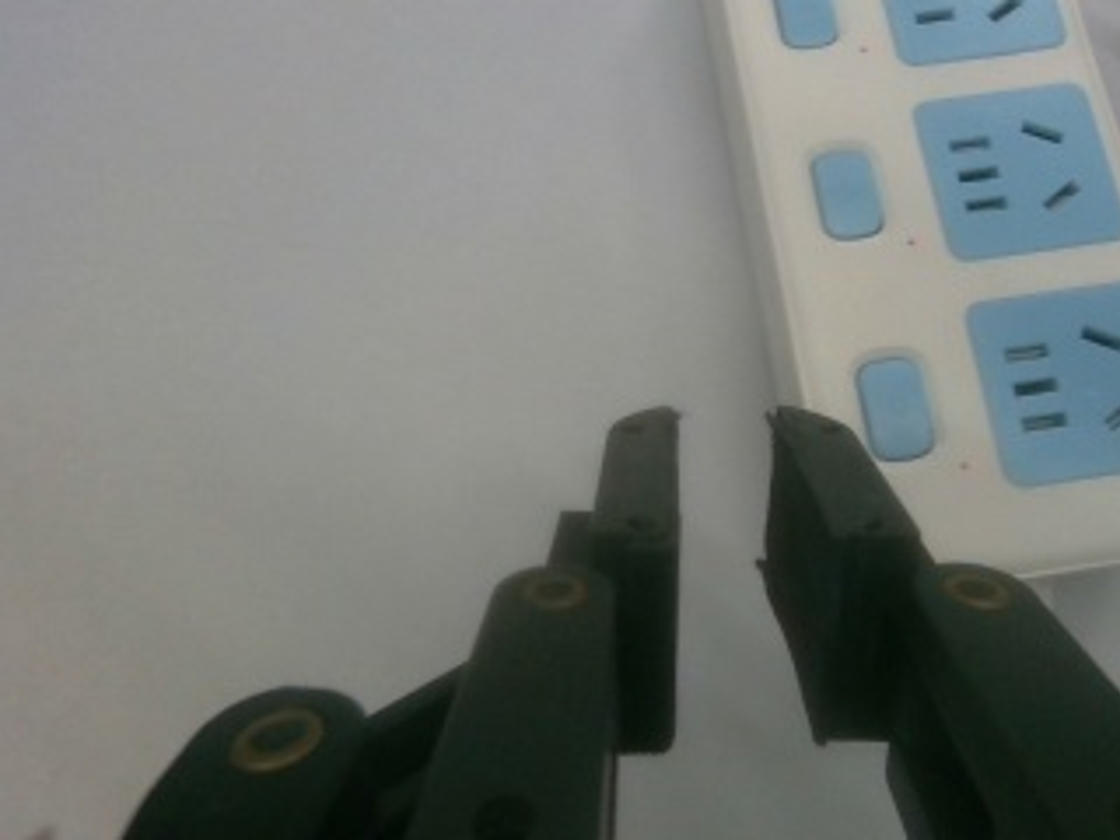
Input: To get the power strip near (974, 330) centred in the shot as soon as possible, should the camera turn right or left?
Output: right
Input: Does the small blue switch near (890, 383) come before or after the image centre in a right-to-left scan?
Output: before
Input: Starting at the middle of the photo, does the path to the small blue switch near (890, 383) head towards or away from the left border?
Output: away from
